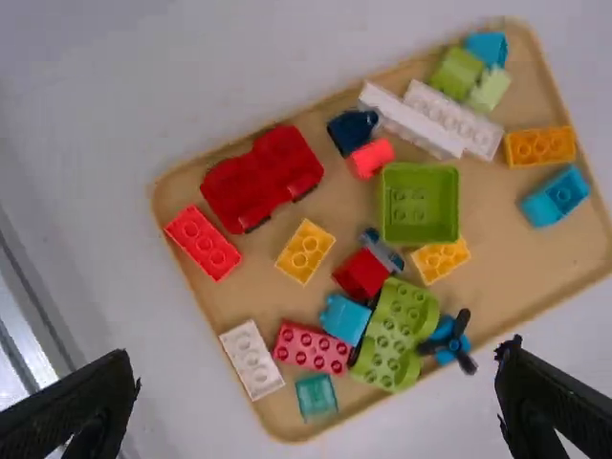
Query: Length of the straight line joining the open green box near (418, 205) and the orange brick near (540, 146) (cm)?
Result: 12.7
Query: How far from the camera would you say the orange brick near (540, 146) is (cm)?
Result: 33.4
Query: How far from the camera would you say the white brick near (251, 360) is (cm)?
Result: 31.9
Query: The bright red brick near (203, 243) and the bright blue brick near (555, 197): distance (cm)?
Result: 31.6
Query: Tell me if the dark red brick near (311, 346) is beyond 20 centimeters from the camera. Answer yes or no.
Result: Yes
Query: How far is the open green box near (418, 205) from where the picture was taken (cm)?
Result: 32.1
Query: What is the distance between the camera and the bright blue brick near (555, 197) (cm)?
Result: 33.7
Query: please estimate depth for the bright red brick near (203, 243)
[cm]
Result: 31.3
